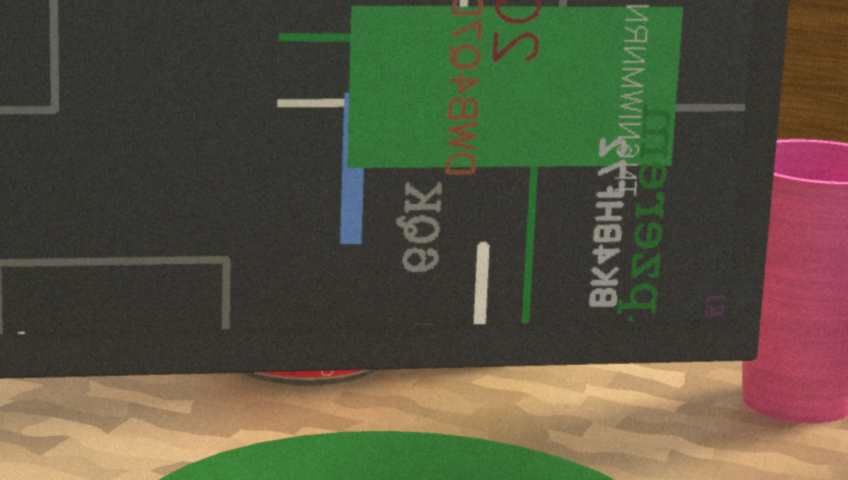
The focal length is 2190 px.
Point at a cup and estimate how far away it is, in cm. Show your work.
Position in the image: (804, 289)
Endpoints: (795, 140), (795, 421)
Size in pixels = 421 - 140 = 281 px
Real size ~ 11.6 cm
Distance = focal length * real size / size in pixels = 2190 * 11.6 / 281 = 90.4 cm
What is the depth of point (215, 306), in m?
0.524
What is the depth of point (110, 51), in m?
0.501
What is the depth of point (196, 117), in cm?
50.9
